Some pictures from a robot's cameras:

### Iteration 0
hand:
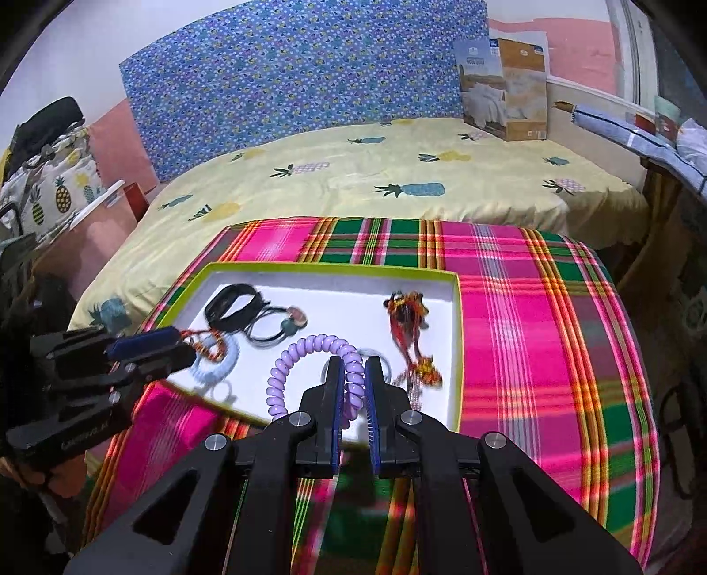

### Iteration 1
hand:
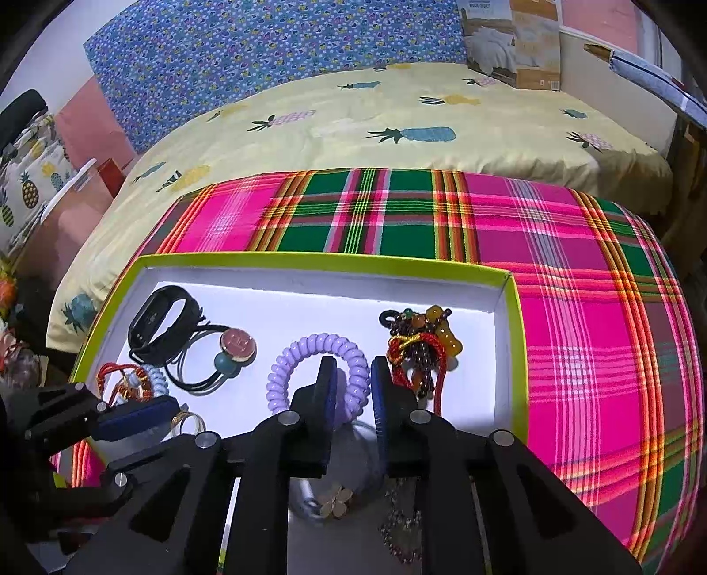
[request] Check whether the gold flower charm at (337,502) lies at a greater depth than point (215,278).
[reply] No.
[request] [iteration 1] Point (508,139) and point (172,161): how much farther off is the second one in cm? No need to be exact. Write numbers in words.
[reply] Twenty-six centimetres.
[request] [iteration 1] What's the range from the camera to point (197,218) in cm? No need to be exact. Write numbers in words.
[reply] Twenty-five centimetres.
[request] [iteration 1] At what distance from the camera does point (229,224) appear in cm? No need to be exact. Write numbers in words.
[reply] Twenty-three centimetres.
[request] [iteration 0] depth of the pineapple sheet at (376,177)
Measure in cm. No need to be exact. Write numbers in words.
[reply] Sixty-eight centimetres.
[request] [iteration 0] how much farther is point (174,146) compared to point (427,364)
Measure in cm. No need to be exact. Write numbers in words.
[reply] Eighty-four centimetres.
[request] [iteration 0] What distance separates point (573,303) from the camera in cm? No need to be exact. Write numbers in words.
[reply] Twenty-one centimetres.
